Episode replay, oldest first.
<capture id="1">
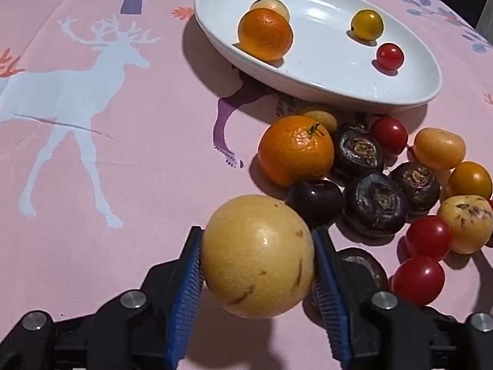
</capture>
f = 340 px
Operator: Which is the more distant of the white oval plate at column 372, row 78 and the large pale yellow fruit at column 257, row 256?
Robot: the white oval plate
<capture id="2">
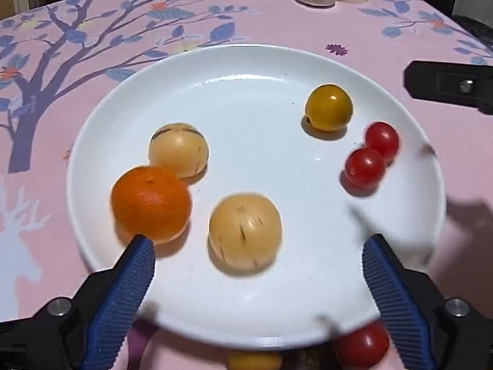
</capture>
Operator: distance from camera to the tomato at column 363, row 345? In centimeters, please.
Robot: 14.5 cm
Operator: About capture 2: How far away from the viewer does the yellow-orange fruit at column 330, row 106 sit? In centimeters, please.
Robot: 25.1 cm
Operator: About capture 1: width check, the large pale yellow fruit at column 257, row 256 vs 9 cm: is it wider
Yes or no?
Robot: no
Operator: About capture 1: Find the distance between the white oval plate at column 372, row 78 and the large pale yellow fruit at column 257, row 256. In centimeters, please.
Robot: 26.1 cm
